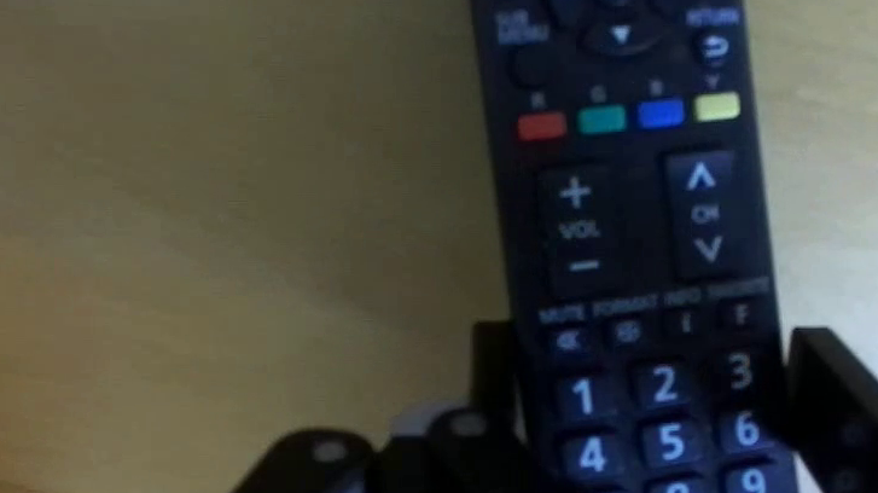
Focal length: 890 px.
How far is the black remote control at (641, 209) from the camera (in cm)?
15.6
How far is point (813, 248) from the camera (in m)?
0.196
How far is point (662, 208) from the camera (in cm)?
15.1
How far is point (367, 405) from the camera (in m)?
0.200
